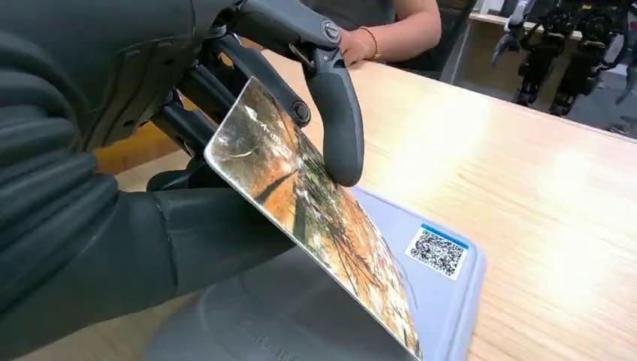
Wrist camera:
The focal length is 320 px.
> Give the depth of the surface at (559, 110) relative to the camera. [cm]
152.5 cm.
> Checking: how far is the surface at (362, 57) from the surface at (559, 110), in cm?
147.7 cm.
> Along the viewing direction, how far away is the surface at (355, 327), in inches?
3.9 in.
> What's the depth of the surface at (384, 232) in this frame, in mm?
139 mm.
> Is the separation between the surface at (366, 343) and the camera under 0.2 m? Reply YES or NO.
YES.
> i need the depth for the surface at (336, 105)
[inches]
5.3 in.
